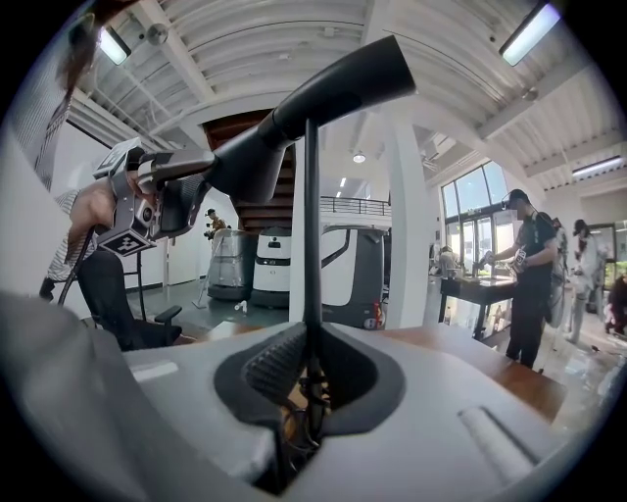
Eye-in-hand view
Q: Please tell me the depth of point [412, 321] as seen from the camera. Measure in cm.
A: Somewhere near 94.7 cm.
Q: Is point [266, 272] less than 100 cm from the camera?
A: no
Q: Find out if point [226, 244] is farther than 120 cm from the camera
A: yes
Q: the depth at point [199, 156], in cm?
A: Looks like 14.2 cm.
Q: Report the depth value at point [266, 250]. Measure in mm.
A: Somewhere near 1948 mm.
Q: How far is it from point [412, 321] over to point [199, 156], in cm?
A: Close to 137.8 cm.
